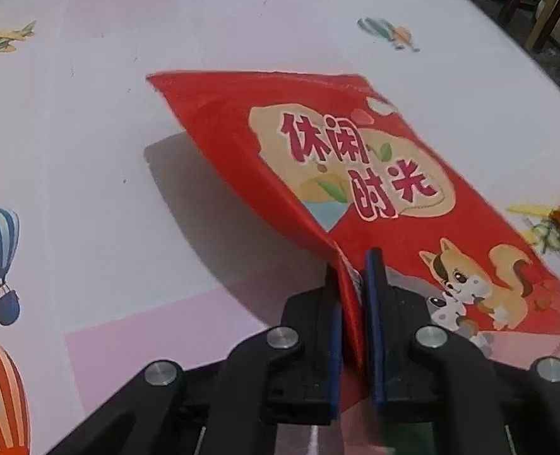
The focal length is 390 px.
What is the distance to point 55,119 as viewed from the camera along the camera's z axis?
0.182 meters

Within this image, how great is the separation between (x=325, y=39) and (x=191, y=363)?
218 millimetres

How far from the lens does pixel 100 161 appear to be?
6.68 inches

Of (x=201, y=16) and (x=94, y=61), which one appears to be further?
(x=201, y=16)

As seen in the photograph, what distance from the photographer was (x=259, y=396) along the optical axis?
0.067 metres

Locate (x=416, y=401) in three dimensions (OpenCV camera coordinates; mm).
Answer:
(25, 35, 68)

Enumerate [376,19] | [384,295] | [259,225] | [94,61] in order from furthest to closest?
[376,19] > [94,61] > [259,225] > [384,295]

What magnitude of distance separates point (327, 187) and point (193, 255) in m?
0.058

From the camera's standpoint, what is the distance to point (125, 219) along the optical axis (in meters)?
0.155

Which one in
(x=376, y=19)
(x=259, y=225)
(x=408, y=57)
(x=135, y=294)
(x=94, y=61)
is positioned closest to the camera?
(x=135, y=294)

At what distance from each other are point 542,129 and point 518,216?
94 mm

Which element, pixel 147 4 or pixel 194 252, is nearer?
pixel 194 252

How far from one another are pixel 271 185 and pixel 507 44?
0.302 metres

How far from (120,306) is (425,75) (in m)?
0.223

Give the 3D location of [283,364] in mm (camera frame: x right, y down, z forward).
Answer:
(0, 29, 79)

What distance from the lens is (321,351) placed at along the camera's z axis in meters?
0.083

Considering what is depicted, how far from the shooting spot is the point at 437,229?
0.149 m

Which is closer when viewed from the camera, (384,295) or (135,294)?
(384,295)

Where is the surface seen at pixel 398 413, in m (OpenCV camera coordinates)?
(0.022, 0.039, 0.070)

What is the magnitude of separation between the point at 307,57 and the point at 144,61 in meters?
0.104

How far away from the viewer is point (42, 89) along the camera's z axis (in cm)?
19.5

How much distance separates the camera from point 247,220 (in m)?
0.159

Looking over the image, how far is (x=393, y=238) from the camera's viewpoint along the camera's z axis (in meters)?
0.138
